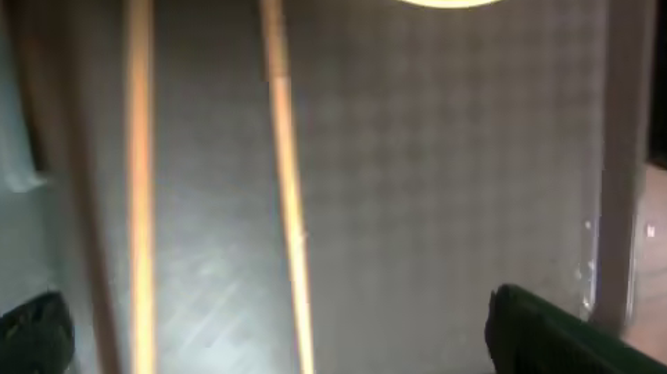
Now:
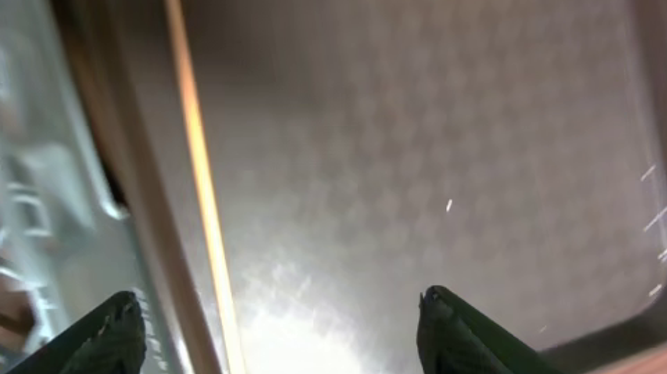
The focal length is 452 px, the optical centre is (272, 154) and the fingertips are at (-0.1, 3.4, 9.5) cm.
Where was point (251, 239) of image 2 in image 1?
[180, 229]
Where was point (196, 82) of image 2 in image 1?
[153, 30]
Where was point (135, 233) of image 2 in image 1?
[49, 209]
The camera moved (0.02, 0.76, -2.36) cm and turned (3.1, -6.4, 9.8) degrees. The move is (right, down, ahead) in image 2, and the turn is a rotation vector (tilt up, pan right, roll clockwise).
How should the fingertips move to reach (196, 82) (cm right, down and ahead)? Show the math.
In image 1: (153, 30)
Lens distortion: small
With the camera's turn undone = (153, 30) rotated by (-3.1, 6.4, -9.8) degrees = (190, 75)
Shift in y = 75 - 82 = -7 px, too small to triangulate
Depth: about 22.1 cm
Right of the camera = (x - centre x) * depth / focal length = (196 - 272) * 22.1 / 452 = -3.7 cm
Down from the camera = (y - centre y) * depth / focal length = (82 - 154) * 22.1 / 452 = -3.5 cm
Offset = (right, down, depth) - fingertips = (-3.7, -3.5, 22.1) - (-0.1, 3.4, 9.5) = (-3.6, -6.9, 12.6) cm
Between the fingers? no
